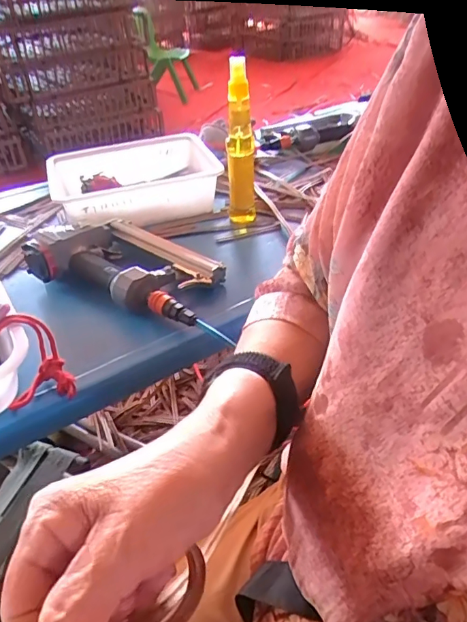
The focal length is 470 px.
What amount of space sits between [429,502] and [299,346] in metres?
0.135

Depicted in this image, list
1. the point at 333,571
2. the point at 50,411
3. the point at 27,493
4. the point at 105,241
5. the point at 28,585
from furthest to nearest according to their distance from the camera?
the point at 105,241 > the point at 27,493 > the point at 50,411 > the point at 333,571 > the point at 28,585

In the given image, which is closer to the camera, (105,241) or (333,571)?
(333,571)

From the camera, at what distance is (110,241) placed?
2.279 ft

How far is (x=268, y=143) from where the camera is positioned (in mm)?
1039

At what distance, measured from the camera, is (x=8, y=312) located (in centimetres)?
47.1

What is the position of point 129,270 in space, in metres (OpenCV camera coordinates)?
(-0.130, -0.050, 0.581)

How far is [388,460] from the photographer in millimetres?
223

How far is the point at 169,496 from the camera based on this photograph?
0.205 m

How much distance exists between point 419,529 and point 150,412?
3.011 ft

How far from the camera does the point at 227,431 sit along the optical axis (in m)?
0.239

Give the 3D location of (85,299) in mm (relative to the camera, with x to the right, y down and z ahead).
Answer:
(-195, -15, 617)

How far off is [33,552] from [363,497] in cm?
15.4

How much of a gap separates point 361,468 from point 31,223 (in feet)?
2.454

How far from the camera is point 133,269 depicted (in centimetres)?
58.3

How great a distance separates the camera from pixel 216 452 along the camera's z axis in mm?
229

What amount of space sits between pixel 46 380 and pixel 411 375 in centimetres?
40.0

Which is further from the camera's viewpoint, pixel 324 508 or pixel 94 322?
pixel 94 322

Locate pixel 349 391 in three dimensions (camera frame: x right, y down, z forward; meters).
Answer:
(0.058, 0.041, 0.235)

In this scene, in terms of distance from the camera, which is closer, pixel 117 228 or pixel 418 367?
pixel 418 367

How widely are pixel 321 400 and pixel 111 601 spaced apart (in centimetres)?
13.7

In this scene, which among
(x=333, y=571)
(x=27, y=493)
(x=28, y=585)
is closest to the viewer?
(x=28, y=585)

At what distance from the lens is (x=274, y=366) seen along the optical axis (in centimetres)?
28.6
